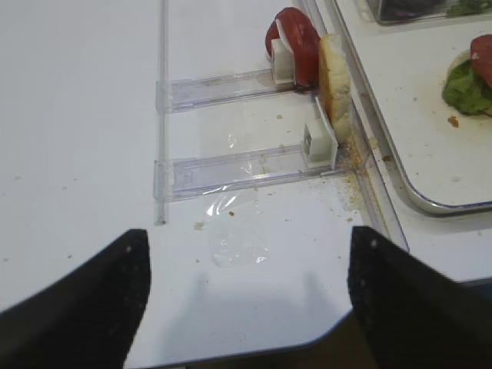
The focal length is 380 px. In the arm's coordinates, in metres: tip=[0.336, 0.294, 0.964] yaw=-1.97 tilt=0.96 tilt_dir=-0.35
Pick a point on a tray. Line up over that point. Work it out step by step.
Tray: pixel (400, 177)
Going straight down, the gripper lands at: (263, 338)
Error right in the picture ≈ 0.117 m
Error up in the picture ≈ 0.120 m
Picture right, in the arm's axes = (cos(yaw), sin(yaw)) = (cos(-1.97), sin(-1.97)) = (-0.389, -0.921)
Picture up, in the arm's axes = (-sin(yaw), cos(yaw)) = (0.921, -0.389)
Move = error right * picture right + error up * picture up = 0.117 * (-0.389, -0.921) + 0.120 * (0.921, -0.389) = (0.065, -0.154) m
Target = tip + move = (0.336, 0.294) + (0.065, -0.154) = (0.401, 0.140) m
Length of the move = sqrt(0.065^2 + (-0.154)^2) = 0.167 m
Lined up already (within 0.02 m)? 0.167 >= 0.02, so no
